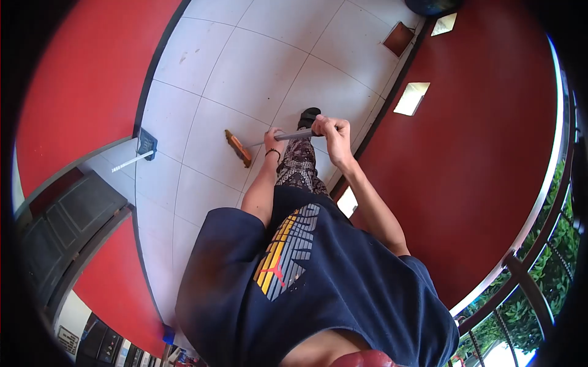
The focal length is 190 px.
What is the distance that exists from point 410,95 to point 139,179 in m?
2.586

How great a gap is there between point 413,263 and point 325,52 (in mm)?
1358

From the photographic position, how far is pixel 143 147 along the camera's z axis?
1.312 m

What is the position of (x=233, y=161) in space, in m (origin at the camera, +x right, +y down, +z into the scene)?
(-0.513, -0.173, 1.384)

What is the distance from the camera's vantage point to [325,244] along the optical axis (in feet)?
1.021

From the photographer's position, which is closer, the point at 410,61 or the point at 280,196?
the point at 280,196

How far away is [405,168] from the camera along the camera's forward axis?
1.140 meters

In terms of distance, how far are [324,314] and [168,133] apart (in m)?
1.714

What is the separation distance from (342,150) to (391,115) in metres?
1.067

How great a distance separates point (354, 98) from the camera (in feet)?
4.028

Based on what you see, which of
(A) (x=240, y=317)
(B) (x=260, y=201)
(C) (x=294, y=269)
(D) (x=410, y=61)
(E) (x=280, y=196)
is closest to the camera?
(A) (x=240, y=317)

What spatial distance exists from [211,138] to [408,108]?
1.463 meters

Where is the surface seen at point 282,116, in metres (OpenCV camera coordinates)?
(-0.126, -0.477, 1.266)

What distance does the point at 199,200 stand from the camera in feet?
5.093

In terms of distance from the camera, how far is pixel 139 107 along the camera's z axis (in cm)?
111.3

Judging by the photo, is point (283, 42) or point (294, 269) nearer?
point (294, 269)

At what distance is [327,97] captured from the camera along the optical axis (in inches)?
48.37

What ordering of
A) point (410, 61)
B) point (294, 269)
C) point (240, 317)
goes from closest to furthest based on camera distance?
1. point (240, 317)
2. point (294, 269)
3. point (410, 61)

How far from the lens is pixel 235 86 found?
1164 mm

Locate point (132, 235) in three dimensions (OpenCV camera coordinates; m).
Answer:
(-2.115, 0.649, 1.586)

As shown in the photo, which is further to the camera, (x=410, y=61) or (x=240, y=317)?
(x=410, y=61)

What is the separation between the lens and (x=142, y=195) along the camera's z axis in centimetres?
154.1

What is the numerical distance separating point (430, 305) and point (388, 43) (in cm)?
161.8
